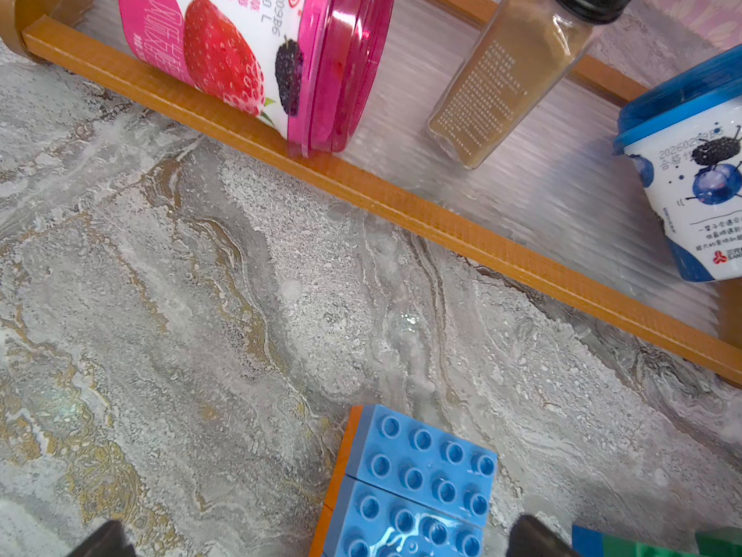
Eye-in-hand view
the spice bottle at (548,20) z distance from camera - 166 mm
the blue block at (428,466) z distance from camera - 175 mm
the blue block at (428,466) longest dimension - 66 mm
